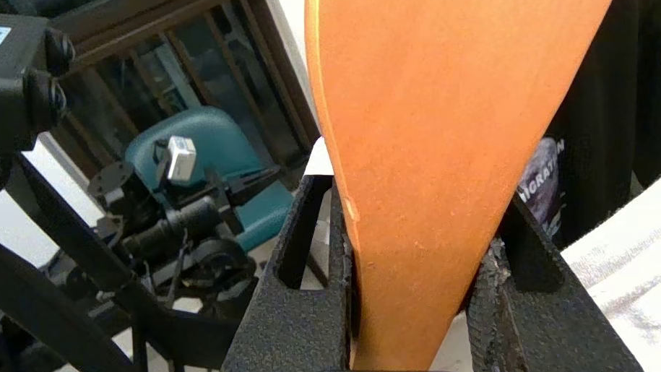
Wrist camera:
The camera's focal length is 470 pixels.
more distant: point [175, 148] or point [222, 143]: Point [222, 143].
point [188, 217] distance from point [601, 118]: 559 millimetres.
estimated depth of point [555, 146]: 648 millimetres.
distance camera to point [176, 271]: 594 millimetres.
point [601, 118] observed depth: 613 millimetres.
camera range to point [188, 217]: 577 millimetres.
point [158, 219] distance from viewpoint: 580 millimetres.
